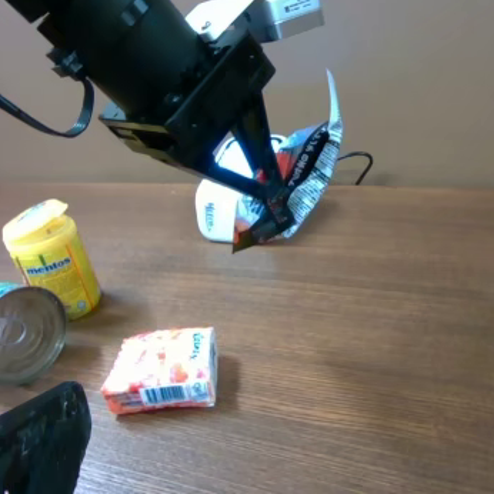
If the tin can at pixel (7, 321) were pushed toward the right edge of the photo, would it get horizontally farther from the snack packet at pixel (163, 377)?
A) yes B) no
B)
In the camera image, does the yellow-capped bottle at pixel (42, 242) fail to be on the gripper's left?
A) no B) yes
A)
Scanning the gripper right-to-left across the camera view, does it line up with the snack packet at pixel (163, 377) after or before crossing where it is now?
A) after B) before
A)
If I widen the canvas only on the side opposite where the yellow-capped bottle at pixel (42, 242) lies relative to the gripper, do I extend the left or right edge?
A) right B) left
A)
